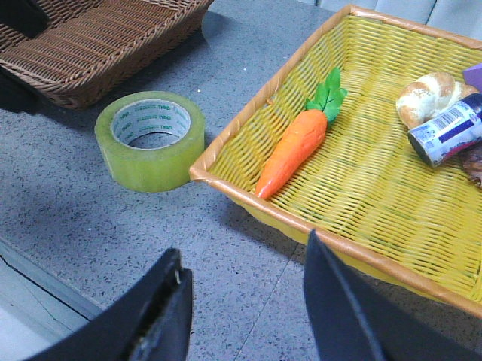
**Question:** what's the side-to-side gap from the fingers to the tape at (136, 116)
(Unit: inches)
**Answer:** left by 4.7 inches

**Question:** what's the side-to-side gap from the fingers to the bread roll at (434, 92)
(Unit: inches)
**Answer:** right by 8.7 inches

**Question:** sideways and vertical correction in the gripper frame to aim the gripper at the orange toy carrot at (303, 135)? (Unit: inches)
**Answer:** right by 2.5 inches, down by 1.2 inches

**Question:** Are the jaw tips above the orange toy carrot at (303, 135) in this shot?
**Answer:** no

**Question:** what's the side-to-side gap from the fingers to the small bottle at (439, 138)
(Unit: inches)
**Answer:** right by 7.9 inches

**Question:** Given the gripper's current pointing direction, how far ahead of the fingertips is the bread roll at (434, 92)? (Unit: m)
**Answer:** 0.342 meters

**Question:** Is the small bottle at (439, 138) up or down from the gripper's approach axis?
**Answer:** down

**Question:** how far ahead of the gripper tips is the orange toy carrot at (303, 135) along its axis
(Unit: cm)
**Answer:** 28.1 centimeters

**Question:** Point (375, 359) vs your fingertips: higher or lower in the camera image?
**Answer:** lower

